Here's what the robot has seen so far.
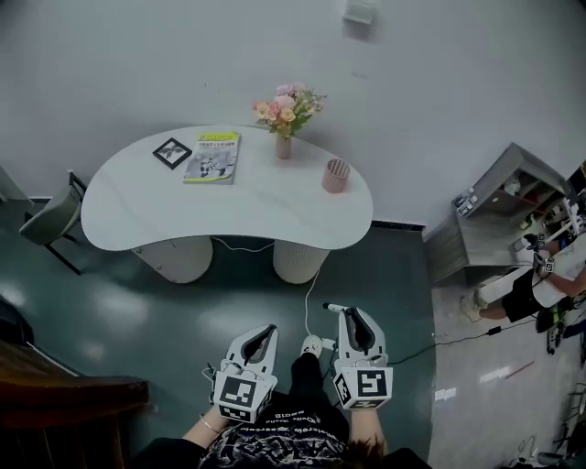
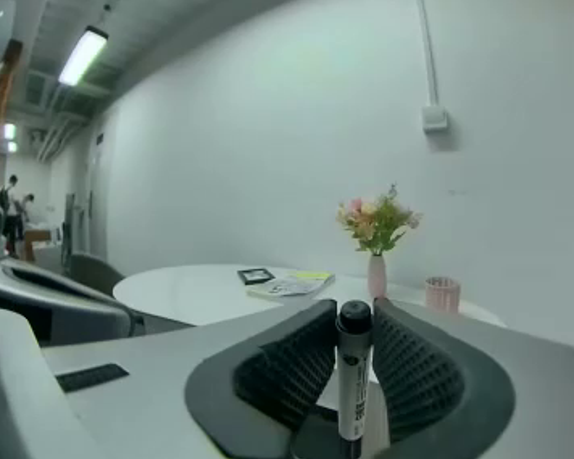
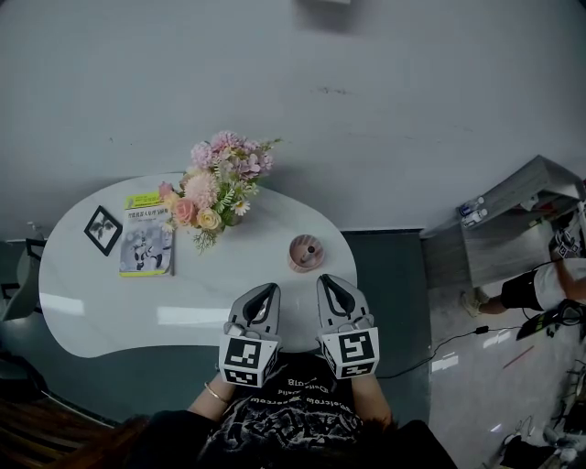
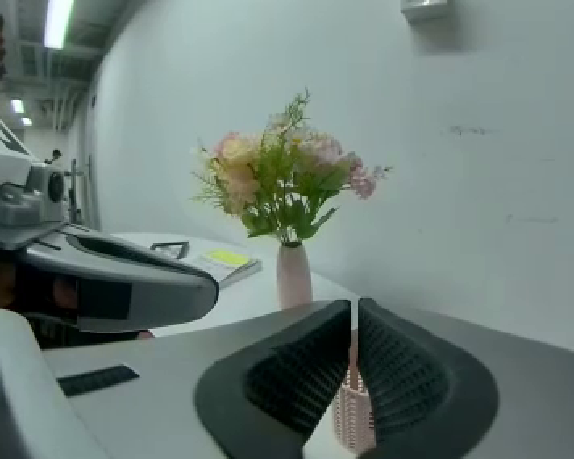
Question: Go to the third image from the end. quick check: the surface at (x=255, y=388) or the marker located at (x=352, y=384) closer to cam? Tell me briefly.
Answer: The surface at (x=255, y=388).

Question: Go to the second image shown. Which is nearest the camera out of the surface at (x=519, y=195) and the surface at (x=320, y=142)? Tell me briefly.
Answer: That's the surface at (x=519, y=195).

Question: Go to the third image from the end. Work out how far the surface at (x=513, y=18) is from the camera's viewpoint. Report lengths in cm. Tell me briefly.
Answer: 44.8cm, roughly.

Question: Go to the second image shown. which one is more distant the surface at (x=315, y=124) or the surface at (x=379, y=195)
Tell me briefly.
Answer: the surface at (x=315, y=124)

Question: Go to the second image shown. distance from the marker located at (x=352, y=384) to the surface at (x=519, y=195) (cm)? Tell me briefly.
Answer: Looks like 87.6cm.

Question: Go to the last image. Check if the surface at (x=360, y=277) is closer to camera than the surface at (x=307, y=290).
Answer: nope

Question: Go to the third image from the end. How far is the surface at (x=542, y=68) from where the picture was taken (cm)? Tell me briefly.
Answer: About 43.5cm from the camera.

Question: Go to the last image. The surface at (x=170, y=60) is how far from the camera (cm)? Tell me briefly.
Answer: The depth is 99.1cm.

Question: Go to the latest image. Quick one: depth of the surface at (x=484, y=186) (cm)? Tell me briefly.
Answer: I'd estimate 31.9cm.

